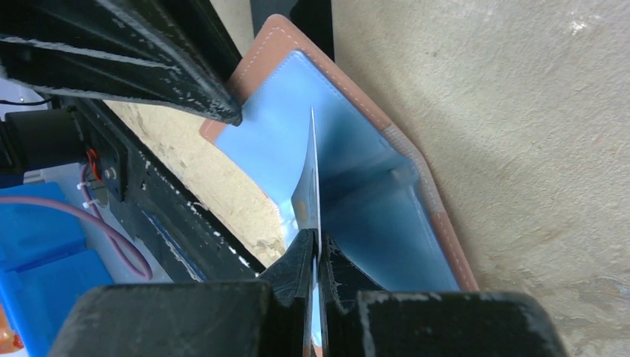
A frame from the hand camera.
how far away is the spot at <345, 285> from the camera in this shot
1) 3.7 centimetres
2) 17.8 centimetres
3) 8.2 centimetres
3
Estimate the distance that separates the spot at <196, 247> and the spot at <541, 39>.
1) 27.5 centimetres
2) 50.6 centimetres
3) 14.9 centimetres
1
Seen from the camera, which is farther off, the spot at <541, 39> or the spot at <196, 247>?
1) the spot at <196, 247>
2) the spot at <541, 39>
1
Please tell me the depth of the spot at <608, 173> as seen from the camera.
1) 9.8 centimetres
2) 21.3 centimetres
1
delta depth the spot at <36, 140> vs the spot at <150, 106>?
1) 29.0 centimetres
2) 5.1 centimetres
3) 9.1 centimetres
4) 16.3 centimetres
2
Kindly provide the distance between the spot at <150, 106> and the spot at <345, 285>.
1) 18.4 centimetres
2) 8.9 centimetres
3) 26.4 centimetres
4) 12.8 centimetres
3
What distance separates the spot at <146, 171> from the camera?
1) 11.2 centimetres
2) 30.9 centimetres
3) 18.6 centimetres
2
